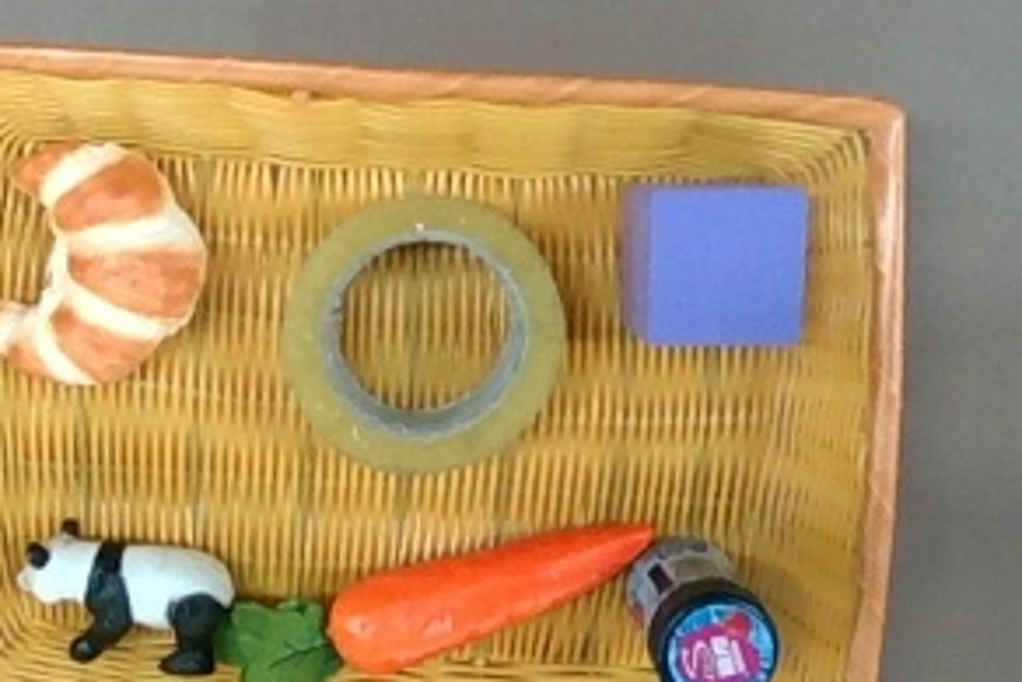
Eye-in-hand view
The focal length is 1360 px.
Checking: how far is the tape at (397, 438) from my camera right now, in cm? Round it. 54 centimeters
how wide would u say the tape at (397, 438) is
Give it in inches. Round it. 4 inches
